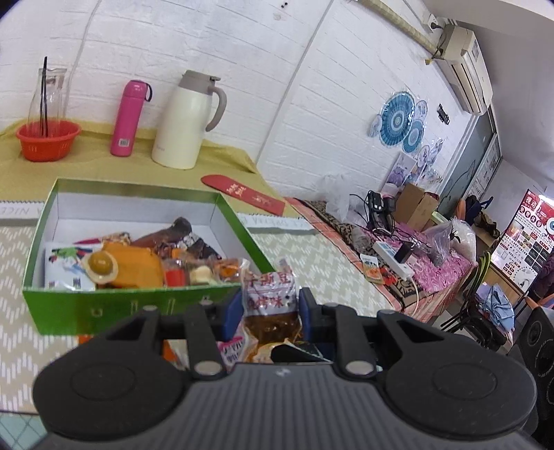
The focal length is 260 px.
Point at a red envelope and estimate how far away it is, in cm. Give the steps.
Position in the image: (242, 194)
Edge pixels: (204, 175), (283, 211)
Apparent size = √((283 − 204)² + (211 − 175)²) = 87 px
Real size ≈ 23.0 cm
Distance = focal length × real size / apparent size = 260 × 23.0 / 87 = 68.7 cm
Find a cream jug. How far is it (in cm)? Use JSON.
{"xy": [187, 121], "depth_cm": 57.0}
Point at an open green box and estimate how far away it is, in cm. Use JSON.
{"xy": [104, 308], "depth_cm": 17.9}
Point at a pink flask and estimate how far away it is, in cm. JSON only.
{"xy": [130, 119], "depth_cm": 51.3}
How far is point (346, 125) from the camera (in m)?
1.010
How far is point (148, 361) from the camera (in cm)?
5.5
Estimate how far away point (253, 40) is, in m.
0.614
